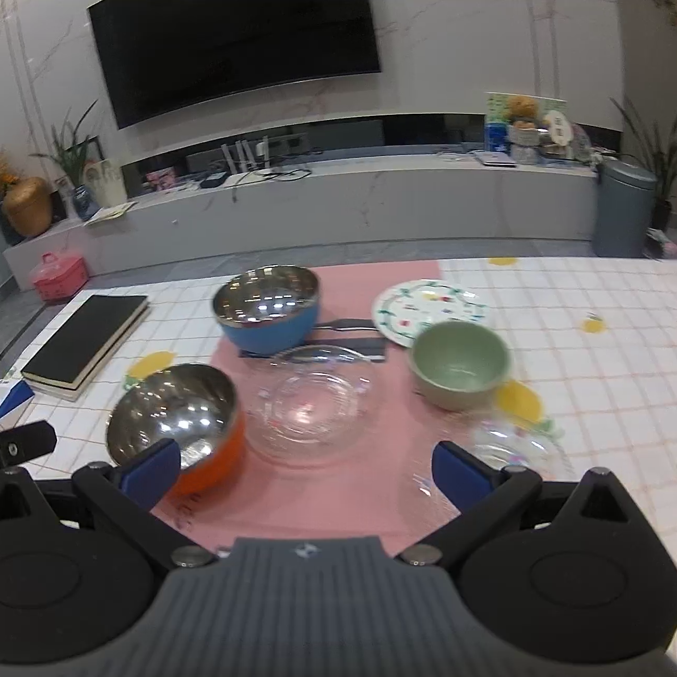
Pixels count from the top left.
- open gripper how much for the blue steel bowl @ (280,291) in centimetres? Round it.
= 12
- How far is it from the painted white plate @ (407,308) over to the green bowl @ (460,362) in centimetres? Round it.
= 13
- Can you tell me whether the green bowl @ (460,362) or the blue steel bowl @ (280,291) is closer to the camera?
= green bowl
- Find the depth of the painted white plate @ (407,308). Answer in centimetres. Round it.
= 48
